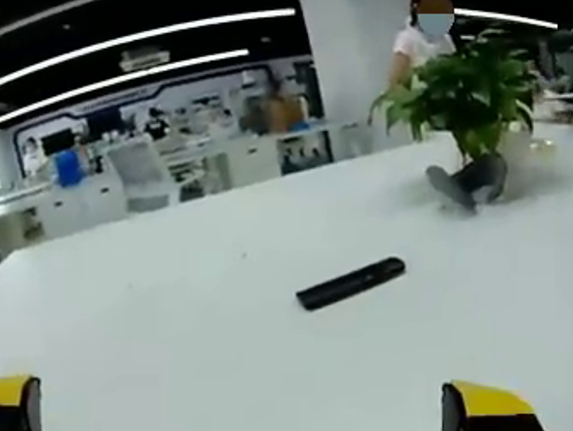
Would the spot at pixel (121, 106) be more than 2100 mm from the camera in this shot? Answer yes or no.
yes

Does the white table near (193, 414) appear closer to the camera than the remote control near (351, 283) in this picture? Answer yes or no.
yes

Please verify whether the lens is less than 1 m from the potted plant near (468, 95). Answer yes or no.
yes

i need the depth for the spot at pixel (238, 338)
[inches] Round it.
roughly 15 in

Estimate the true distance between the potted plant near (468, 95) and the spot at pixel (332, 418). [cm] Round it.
roughly 60 cm

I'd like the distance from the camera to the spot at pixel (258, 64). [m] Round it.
roughly 5.25 m

